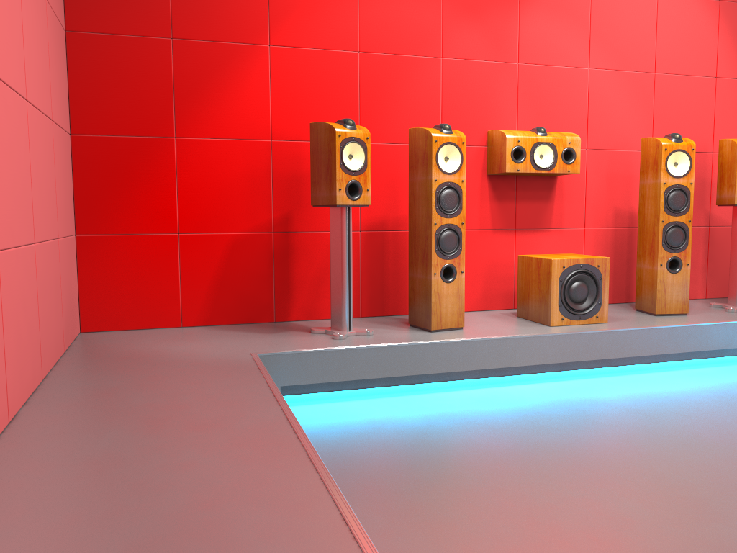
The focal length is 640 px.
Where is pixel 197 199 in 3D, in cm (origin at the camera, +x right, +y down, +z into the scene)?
(-91, -41, 338)

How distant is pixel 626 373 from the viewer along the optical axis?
3390 millimetres

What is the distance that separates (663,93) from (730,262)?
3.86 ft

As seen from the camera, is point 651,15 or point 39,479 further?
point 651,15

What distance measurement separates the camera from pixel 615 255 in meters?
4.19

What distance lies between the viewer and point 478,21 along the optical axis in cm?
375

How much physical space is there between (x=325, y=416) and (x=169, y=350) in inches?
30.2

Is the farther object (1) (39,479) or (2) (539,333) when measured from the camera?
(2) (539,333)

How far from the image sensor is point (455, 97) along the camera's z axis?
12.3ft

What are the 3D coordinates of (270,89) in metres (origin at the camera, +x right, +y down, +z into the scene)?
(-0.53, -1.01, 3.44)

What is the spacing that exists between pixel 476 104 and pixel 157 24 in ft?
5.96

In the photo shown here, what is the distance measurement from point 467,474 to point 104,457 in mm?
1118

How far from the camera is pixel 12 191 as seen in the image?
1.98 meters

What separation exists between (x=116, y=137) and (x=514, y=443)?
242cm

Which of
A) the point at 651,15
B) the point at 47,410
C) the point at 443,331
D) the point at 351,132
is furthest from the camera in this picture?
the point at 651,15

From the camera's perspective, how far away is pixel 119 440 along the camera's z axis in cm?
171

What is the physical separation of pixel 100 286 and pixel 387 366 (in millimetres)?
1550

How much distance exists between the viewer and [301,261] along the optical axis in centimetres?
358

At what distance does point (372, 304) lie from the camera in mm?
3723

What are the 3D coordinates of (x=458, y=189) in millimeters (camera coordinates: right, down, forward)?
(457, -439, 3231)

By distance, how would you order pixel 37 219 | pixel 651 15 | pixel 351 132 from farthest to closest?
1. pixel 651 15
2. pixel 351 132
3. pixel 37 219

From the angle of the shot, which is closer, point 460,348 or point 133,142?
point 460,348

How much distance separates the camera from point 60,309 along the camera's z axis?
2.73 m
